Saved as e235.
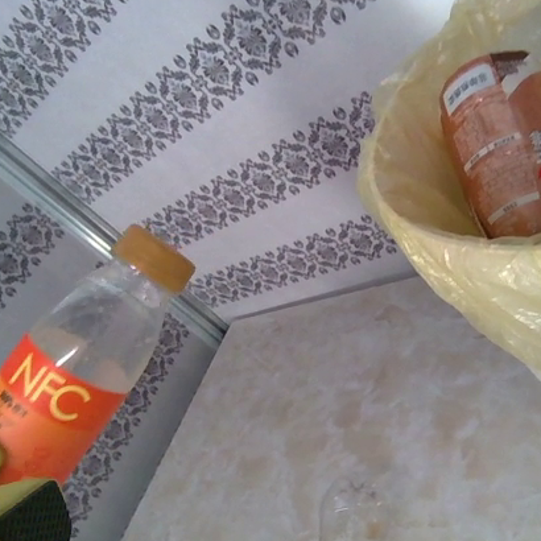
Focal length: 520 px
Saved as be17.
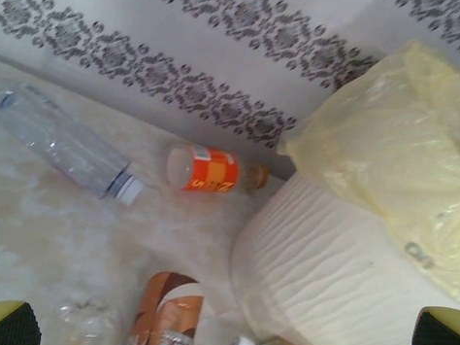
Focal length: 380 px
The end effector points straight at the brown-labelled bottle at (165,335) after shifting 5.1 cm to the left and 19.2 cm down.
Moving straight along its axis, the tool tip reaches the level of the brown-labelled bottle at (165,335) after 17.0 cm.
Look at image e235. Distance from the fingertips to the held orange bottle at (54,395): 19.0 cm.
